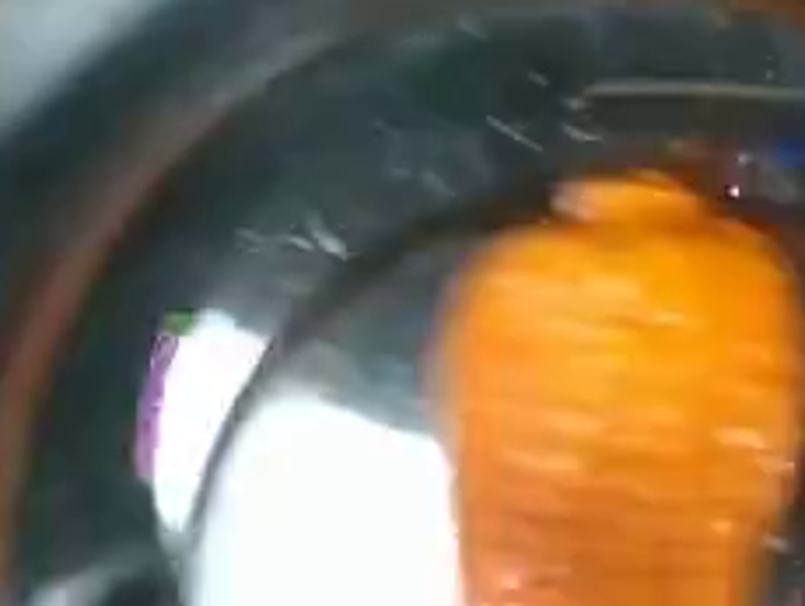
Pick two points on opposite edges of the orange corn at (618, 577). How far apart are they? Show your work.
Real size ≈ 3.8 cm
Edges: (458, 574), (765, 581)
Size in pixels = sqrt((765 - 458)^2 + (581 - 574)^2) = 307 px
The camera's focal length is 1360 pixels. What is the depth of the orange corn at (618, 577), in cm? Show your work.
Depth = focal length * real size / size in pixels = 1360 * 3.8 / 307 = 16.8 cm
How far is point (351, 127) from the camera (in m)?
0.191
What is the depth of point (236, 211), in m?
0.194
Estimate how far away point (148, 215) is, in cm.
19.0
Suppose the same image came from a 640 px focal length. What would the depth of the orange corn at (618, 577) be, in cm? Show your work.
Depth = focal length * real size / size in pixels = 640 * 3.8 / 307 = 7.9 cm
